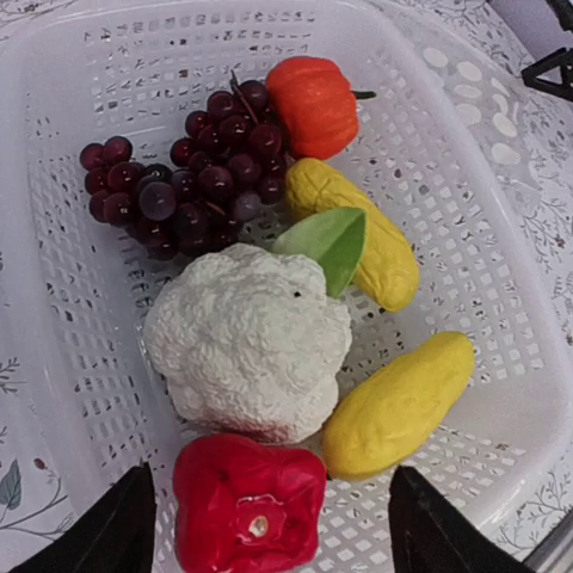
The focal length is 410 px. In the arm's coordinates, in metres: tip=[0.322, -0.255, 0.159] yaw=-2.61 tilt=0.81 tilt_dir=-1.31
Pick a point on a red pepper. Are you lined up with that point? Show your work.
Red pepper: at (250, 501)
Spot straight below the gripper: (230, 459)
Offset right in the image ≈ 0.008 m
Offset up in the image ≈ -0.018 m
Image right, in the arm's axes = (cos(yaw), sin(yaw)) = (cos(-2.61), sin(-2.61)) = (-0.862, -0.507)
Image up, in the arm's axes = (-sin(yaw), cos(yaw)) = (0.507, -0.862)
Move = offset right × image right + offset up × image up = 0.008 × (-0.862, -0.507) + (-0.018) × (0.507, -0.862) = (-0.016, 0.011) m
New position = tip + move = (0.322, -0.255) + (-0.016, 0.011) = (0.306, -0.244) m
Distance to move = √((-0.016)² + 0.011²) = 0.019 m
Lined up (within 0.02 m)? 0.019 < 0.02, so yes
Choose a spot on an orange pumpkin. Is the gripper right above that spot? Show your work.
Orange pumpkin: at (312, 104)
Spot straight below the gripper: (230, 459)
Offset right in the image ≈ 0.048 m
Offset up in the image ≈ 0.204 m
Image right, in the arm's axes = (cos(yaw), sin(yaw)) = (cos(-2.61), sin(-2.61)) = (-0.862, -0.507)
Image up, in the arm's axes = (-sin(yaw), cos(yaw)) = (0.507, -0.862)
Move = offset right × image right + offset up × image up = 0.048 × (-0.862, -0.507) + 0.204 × (0.507, -0.862) = (0.062, -0.200) m
New position = tip + move = (0.322, -0.255) + (0.062, -0.200) = (0.384, -0.455) m
Distance to move = √(0.062² + (-0.200)²) = 0.209 m
Lined up (within 0.02 m)? 0.209 ≥ 0.02, so no
